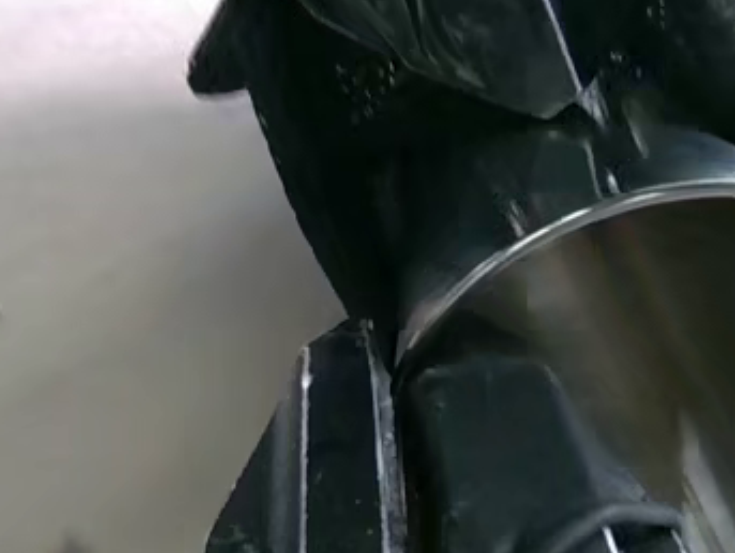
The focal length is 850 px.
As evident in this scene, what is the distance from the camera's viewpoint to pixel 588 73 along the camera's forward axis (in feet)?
0.299

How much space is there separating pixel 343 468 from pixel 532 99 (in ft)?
0.146

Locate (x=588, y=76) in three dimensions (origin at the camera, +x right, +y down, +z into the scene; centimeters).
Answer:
(2.3, -2.1, 9.1)

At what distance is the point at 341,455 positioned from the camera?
0.064 metres

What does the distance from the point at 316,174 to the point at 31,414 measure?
2.50 inches

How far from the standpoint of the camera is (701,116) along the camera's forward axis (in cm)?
9.6

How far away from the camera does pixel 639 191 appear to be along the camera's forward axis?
8.3 cm

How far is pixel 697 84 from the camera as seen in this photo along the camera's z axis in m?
0.094

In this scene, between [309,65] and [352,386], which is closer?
[352,386]

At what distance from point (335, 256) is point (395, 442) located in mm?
45

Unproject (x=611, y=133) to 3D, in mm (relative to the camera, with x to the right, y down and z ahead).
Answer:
(25, -15, 90)

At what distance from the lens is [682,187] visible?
0.083 meters

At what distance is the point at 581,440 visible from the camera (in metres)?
0.067

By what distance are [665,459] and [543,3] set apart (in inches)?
2.40

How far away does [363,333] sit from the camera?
80 mm

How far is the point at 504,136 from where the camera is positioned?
9.4 cm

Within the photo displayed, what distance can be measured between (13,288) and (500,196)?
10.3cm

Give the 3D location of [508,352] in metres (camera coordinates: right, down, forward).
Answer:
(0.013, 0.007, 0.076)
